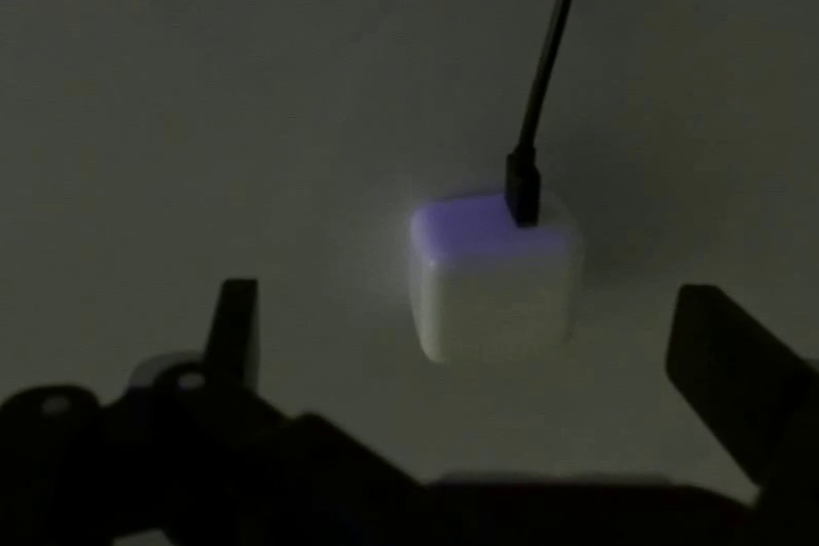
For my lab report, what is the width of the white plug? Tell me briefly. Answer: About 4.8 cm, judging by the image.
